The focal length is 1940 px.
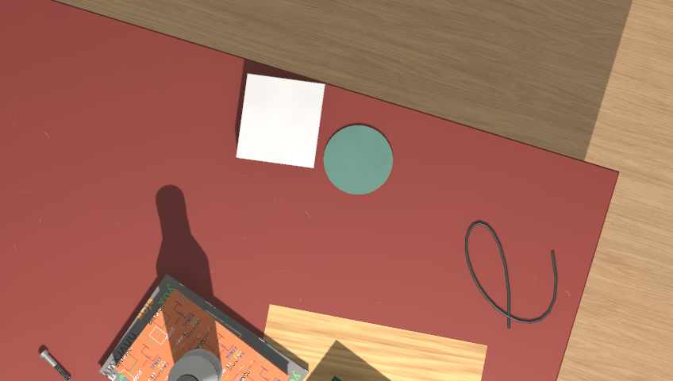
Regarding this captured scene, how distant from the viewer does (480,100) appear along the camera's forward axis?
3.467 metres

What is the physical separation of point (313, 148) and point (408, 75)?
977 millimetres

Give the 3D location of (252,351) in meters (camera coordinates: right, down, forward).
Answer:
(-0.109, 0.208, 2.513)

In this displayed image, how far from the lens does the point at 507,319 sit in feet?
8.384

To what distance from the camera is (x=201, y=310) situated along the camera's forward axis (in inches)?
98.96

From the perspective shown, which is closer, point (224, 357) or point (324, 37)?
point (224, 357)

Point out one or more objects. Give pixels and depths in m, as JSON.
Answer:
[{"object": "coaster", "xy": [358, 159], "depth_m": 2.556}]

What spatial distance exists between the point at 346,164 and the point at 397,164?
0.221 ft

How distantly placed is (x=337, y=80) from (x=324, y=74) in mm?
25

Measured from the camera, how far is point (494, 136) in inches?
100.83

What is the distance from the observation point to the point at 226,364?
2513 mm

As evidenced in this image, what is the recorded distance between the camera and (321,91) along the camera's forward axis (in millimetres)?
2516

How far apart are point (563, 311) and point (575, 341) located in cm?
92.0

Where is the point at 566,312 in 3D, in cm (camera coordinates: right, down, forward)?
(30.3, 16.1, 255.9)

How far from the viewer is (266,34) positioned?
11.374ft

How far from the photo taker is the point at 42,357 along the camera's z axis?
2.544 meters

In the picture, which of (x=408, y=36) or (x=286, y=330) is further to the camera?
(x=408, y=36)
